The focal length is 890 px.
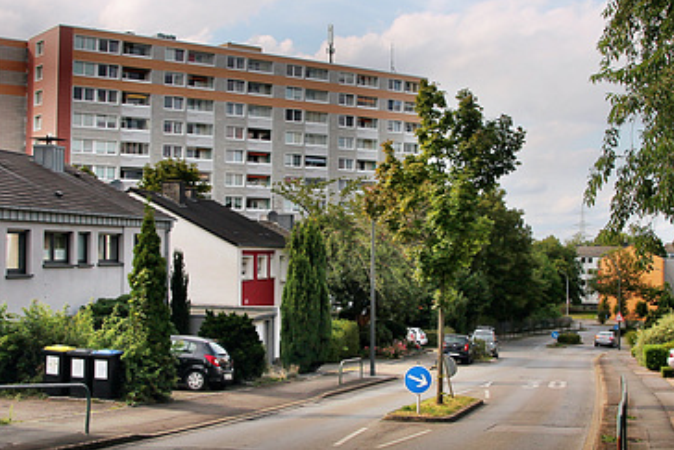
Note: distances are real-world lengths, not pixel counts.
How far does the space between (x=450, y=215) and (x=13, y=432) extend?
10804 millimetres

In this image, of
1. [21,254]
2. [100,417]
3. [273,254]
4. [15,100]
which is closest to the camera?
[100,417]

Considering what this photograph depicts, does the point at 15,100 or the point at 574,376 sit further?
the point at 15,100

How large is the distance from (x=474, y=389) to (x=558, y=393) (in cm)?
290

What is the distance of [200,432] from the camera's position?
18398 mm

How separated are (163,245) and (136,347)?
14.5 m

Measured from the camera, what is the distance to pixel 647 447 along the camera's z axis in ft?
52.2

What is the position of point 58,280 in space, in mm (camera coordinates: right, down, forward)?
(-8905, 1779, 29012)

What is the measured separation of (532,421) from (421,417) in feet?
9.54

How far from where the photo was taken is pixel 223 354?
2706 cm

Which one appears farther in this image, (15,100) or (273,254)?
(15,100)

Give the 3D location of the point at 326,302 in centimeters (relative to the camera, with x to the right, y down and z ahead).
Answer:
(-43, 340, 3898)

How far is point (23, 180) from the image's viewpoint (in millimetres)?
30651

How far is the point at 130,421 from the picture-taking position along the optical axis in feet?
62.1

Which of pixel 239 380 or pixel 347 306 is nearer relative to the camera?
pixel 239 380

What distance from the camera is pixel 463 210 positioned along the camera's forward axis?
21.7m

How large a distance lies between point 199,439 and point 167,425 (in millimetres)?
1858

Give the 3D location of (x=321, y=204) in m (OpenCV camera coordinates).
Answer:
(-1.00, -1.32, 57.89)

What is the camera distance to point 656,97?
38.4 feet

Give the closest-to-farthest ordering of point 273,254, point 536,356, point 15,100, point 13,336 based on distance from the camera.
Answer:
point 13,336 < point 273,254 < point 536,356 < point 15,100

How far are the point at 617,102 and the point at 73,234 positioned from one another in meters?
21.5

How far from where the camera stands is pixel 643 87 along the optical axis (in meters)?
12.3

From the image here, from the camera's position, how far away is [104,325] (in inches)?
944
